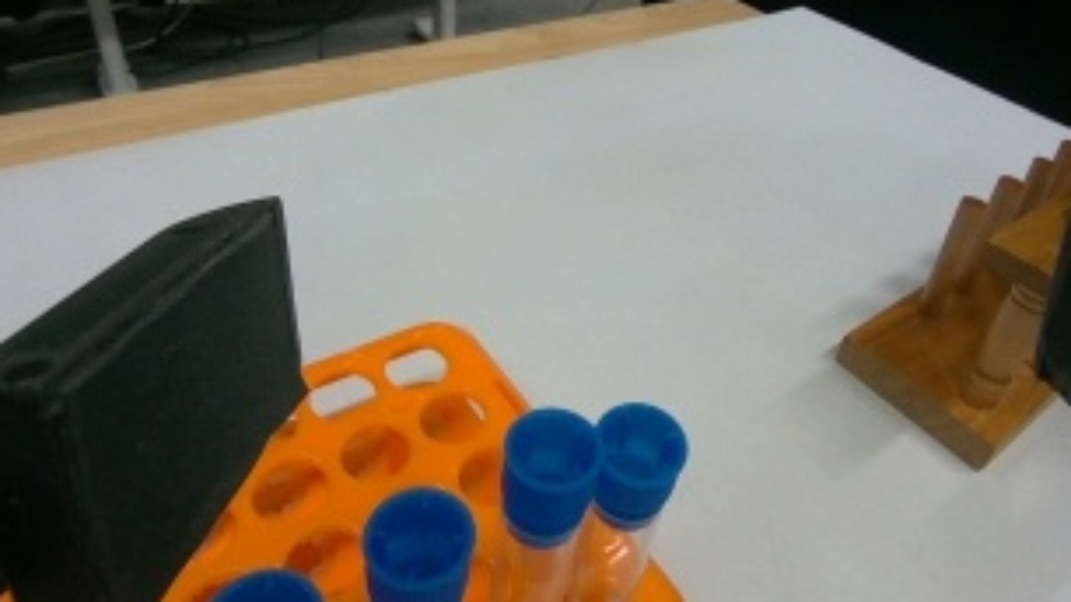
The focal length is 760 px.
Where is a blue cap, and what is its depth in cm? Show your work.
Location: (421, 526)
Edges: (365, 553), (470, 553)
Size in pixels = 470 - 365 = 105 px
Real size ≈ 1.5 cm
Distance from the camera = focal length · real size / size in pixels = 760 · 1.5 / 105 = 10.9 cm
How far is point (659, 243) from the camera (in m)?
0.372
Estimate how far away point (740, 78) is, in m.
0.542
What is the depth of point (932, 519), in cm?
25.9
